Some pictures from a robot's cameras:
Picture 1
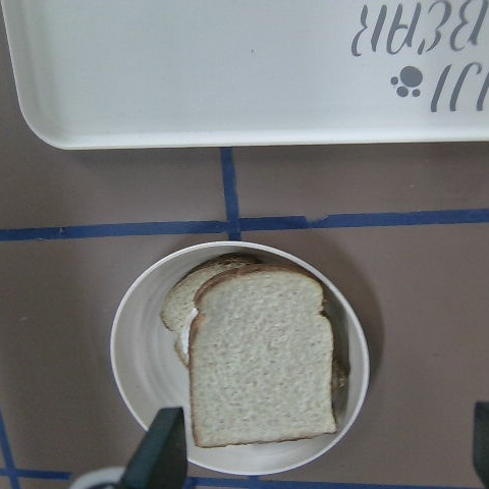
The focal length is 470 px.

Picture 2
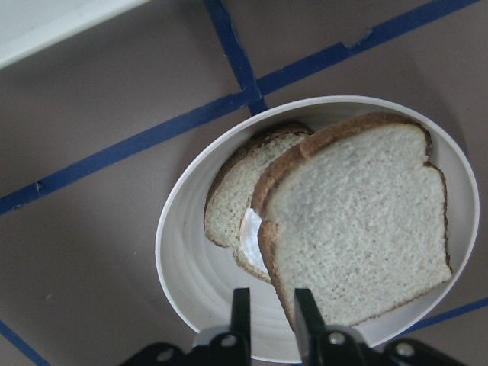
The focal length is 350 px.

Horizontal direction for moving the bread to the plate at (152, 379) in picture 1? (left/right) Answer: left
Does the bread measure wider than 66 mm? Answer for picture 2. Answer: Yes.
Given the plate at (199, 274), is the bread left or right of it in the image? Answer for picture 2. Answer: right
